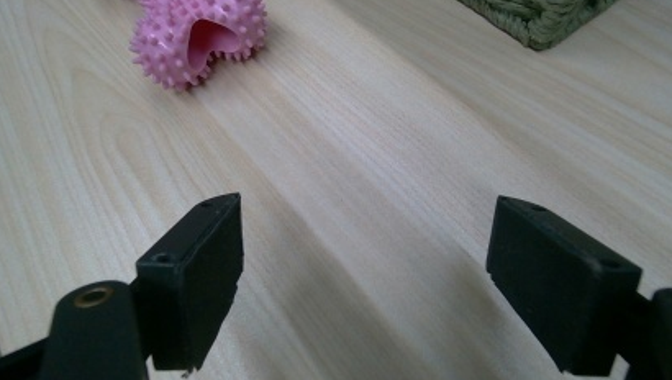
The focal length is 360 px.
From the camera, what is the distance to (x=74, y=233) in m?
0.136

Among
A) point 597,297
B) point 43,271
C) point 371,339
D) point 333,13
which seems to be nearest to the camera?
point 597,297

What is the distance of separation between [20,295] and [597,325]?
174mm

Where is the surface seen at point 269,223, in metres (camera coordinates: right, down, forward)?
(-0.024, 0.012, 0.129)

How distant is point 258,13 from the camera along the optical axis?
147 millimetres

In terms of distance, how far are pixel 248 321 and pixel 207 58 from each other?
0.363ft

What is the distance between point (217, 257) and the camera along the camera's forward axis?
0.076 metres

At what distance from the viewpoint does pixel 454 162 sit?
0.132 metres

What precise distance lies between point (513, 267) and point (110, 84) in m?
0.184

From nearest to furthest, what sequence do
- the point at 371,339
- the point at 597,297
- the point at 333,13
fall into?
the point at 597,297 → the point at 371,339 → the point at 333,13

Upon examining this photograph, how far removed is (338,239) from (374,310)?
0.026 metres

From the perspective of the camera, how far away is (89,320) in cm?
5.3

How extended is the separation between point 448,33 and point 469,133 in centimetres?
5.2

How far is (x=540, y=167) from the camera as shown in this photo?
0.417ft

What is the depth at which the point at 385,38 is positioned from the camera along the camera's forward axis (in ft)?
0.524

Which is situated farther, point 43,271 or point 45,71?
point 45,71

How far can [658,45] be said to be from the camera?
0.142m

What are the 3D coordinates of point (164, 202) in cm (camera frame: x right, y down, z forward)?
(-6.7, 0.5, 13.7)

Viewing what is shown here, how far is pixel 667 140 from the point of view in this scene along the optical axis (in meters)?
0.126

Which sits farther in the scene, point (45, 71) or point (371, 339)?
point (45, 71)

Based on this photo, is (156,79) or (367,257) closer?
(367,257)

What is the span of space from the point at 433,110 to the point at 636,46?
0.085 m

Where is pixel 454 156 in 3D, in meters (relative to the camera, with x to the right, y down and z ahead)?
(0.044, -0.012, 0.133)
